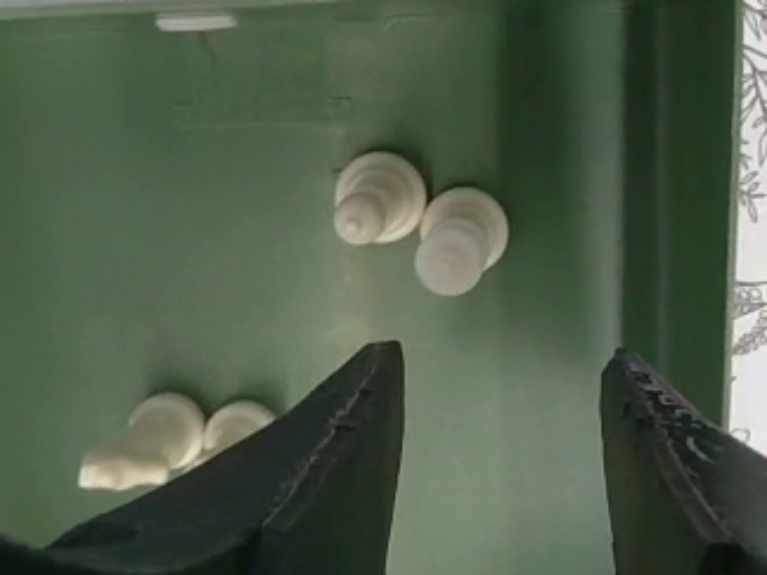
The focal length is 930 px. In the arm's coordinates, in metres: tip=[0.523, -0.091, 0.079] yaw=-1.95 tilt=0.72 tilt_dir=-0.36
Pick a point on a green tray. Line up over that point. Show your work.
Green tray: pixel (29, 221)
Going straight down, the gripper lands at: (507, 293)
Gap right in the picture ≈ -0.109 m
Gap up in the picture ≈ 0.015 m
Picture right, in the arm's axes = (cos(yaw), sin(yaw)) = (cos(-1.95), sin(-1.95)) = (-0.370, -0.929)
Picture up, in the arm's axes = (-sin(yaw), cos(yaw)) = (0.929, -0.370)
Move = gap right × picture right + gap up × picture up = -0.109 × (-0.370, -0.929) + 0.015 × (0.929, -0.370) = (0.054, 0.096) m
Goal = tip + move = (0.523, -0.091) + (0.054, 0.096) = (0.577, 0.005) m
Length of the move = √(0.054² + 0.096²) = 0.110 m
Lined up before moving (within 0.02 m)? 0.110 ≥ 0.02, so no
